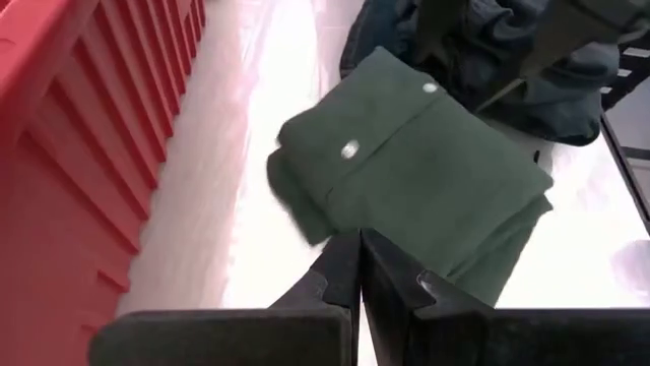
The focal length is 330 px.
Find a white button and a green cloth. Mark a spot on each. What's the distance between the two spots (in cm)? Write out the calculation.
White button: at (348, 151), depth: about 28.1 cm
Green cloth: at (439, 183), depth: about 26.3 cm
Gap across the image: about 7.6 cm
Depth gap = 28.1 - 26.3 = 1.8 cm
Total distance = sqrt(gap across the image^2 + depth gap^2) = sqrt(7.6^2 + 1.8^2) = 7.8 cm
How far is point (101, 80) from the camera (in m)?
0.193
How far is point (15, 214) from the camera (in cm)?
13.3
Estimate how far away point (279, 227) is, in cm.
30.7
